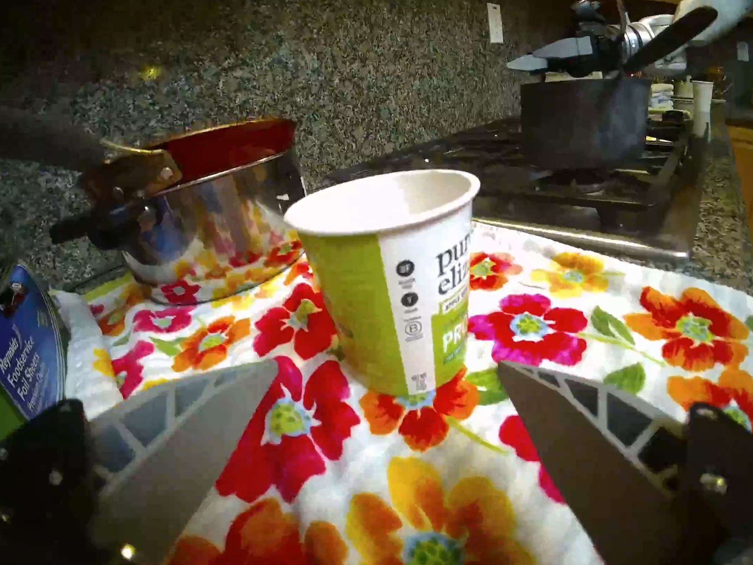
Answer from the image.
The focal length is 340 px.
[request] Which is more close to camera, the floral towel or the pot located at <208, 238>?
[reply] the floral towel
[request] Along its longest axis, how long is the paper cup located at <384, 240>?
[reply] 11.1cm
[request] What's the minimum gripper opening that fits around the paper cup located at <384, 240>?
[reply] 6.7cm
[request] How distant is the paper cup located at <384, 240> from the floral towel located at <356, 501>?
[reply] 9.7cm
